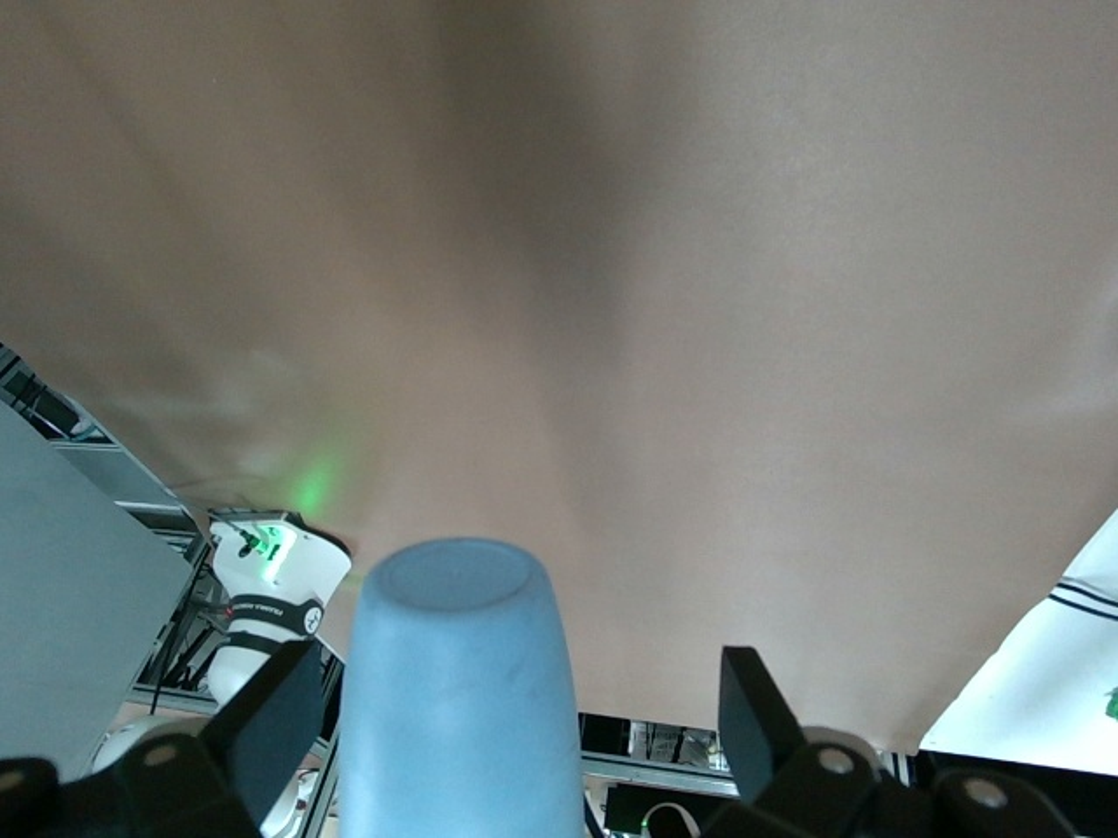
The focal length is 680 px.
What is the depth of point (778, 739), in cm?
11.6
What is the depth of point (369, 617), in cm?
14.5
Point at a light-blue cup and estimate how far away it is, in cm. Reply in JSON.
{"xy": [460, 716], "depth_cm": 13.1}
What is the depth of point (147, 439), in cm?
86.3
